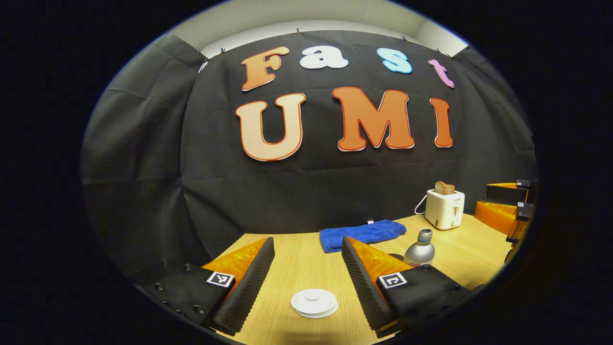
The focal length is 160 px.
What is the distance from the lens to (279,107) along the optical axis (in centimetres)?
60.4

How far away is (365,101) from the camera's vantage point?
0.560 meters

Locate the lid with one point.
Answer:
(314,302)

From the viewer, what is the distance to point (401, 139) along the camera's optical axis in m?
0.559

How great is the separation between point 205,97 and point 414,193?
1.198 m

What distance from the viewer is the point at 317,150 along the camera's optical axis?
2.025 feet

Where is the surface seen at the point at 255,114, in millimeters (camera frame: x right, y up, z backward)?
(-233, 307, -609)

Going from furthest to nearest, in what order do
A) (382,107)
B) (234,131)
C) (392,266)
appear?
(234,131) → (382,107) → (392,266)

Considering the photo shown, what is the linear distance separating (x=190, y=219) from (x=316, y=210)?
2.092ft

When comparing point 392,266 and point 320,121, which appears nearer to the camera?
point 392,266

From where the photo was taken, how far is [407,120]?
54.1 centimetres

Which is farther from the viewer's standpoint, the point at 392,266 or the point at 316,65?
the point at 316,65

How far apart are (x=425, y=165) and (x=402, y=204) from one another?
24.1cm

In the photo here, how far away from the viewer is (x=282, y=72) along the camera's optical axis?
1.891 ft

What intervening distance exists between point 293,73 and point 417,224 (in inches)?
38.46

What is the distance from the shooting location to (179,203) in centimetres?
52.1

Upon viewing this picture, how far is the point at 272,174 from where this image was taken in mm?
635

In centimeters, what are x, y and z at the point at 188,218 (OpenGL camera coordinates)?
(-58.8, -24.4, -56.2)
